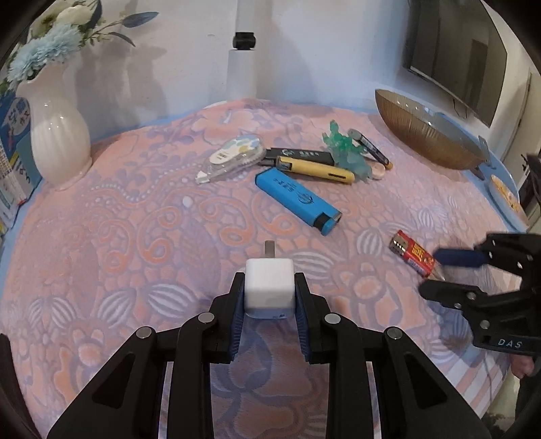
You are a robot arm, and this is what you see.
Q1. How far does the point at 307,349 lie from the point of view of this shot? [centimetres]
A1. 7.0 cm

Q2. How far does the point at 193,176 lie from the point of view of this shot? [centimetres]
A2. 19.0 cm

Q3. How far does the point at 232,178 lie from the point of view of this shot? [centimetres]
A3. 19.2 cm

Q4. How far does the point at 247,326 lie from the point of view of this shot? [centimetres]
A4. 10.9 cm

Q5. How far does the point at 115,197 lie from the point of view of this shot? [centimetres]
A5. 16.5 cm

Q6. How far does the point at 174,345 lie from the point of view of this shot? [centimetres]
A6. 6.6 cm

